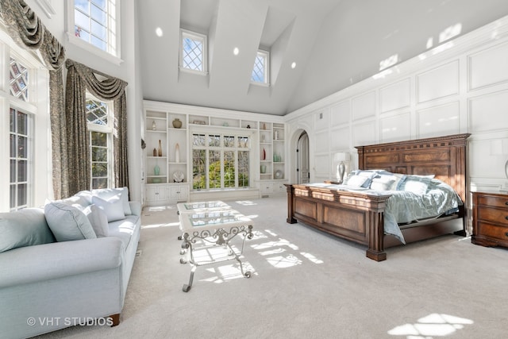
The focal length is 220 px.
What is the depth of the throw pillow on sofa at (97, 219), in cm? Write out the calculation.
Endpoints: (90, 205), (107, 236)
Actual size ≈ 30.5 cm
Apparent size = sqrt((107 - 90)^2 + (236 - 205)^2) = 35 px
Distance from the camera = focal length * actual size / apparent size = 220 * 30.5 / 35 = 191.7 cm
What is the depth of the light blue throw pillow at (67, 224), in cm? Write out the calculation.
Endpoints: (44, 206), (96, 237)
Actual size ≈ 44.8 cm
Apparent size = sqrt((96 - 44)^2 + (237 - 206)^2) = 61 px
Distance from the camera = focal length * actual size / apparent size = 220 * 44.8 / 61 = 161.6 cm
